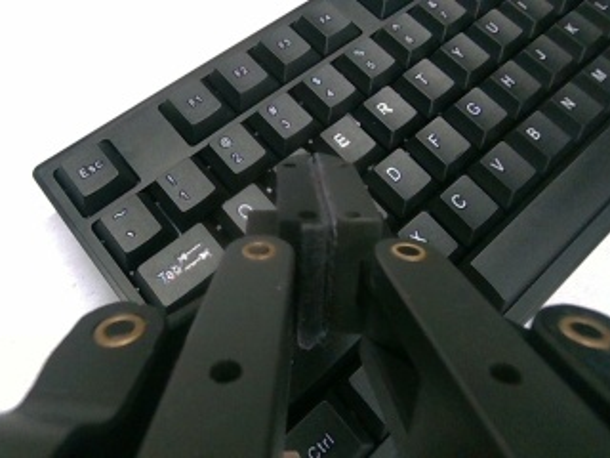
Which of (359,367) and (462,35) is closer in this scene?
(359,367)

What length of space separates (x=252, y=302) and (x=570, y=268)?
0.353 feet

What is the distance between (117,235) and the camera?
111 millimetres

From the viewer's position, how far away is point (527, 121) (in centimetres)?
13.8

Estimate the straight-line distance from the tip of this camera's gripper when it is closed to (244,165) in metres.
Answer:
0.026

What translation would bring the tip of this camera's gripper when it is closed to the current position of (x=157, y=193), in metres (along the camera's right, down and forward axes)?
(-0.042, -0.006, 0.011)

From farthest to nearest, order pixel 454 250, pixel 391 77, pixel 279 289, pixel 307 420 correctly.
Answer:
pixel 391 77
pixel 454 250
pixel 307 420
pixel 279 289

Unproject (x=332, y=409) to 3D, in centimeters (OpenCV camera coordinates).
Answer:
(0.7, 4.4, 10.2)

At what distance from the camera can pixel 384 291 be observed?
7.3 centimetres

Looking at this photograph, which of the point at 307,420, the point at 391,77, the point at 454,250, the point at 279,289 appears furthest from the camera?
the point at 391,77

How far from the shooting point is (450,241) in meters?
0.120

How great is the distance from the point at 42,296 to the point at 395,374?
0.109 m

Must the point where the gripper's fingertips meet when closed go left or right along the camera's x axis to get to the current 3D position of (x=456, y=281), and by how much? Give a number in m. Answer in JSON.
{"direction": "right", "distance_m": 0.027}

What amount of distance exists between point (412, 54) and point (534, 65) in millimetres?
43

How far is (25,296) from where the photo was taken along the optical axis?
0.401 feet

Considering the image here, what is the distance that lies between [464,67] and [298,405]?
0.120 metres

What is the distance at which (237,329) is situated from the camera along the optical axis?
0.060m

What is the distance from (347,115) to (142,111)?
0.066 meters

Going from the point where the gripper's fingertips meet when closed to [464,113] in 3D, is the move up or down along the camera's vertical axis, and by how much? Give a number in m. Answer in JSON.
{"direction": "up", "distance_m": 0.033}

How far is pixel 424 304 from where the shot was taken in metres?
0.066

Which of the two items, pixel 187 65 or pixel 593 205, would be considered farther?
pixel 187 65

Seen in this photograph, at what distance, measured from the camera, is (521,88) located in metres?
0.142

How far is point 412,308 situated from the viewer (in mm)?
65

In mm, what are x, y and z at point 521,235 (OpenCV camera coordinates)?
(63, 2, 124)

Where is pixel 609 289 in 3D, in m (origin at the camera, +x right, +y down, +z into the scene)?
(0.099, 0.020, 0.140)

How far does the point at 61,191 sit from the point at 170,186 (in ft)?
0.107

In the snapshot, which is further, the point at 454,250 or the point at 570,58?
the point at 570,58
